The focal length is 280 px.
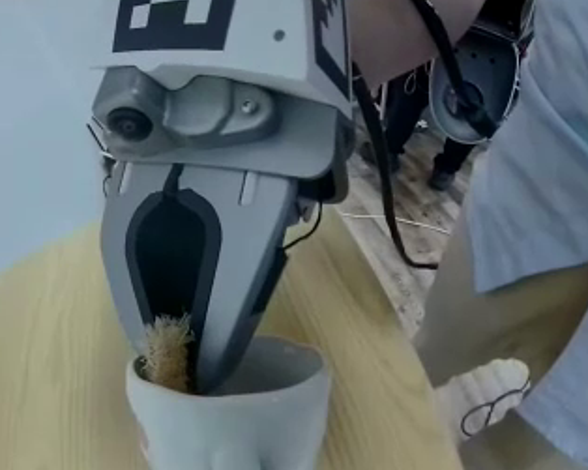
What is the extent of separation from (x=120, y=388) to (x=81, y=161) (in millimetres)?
1221

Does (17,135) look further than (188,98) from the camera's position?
Yes

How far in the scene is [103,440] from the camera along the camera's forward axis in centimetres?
16.1

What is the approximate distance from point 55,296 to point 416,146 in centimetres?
189.7

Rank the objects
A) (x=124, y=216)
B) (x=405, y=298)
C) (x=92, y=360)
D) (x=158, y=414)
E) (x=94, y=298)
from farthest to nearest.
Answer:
(x=405, y=298) > (x=94, y=298) > (x=92, y=360) > (x=124, y=216) > (x=158, y=414)

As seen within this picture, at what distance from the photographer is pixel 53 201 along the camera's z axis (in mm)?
733

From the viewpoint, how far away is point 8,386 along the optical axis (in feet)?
0.637

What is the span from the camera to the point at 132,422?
176 mm

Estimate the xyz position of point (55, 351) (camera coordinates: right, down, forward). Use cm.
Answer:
(-27.0, 11.6, 23.0)

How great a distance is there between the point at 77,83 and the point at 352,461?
1.898 m

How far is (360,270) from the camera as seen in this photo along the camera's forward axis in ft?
0.881

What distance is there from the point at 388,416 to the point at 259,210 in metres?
0.168

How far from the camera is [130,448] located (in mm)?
158

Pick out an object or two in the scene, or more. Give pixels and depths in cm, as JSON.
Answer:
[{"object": "cup", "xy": [268, 422], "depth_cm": 9.2}, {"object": "scrubber", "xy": [169, 349], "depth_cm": 9.7}]

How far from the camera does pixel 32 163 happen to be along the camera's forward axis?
676 millimetres

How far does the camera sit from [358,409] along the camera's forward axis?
17.6 cm

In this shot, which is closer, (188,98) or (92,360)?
(188,98)

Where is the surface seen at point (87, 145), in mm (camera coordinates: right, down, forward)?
(-930, -491, 1161)
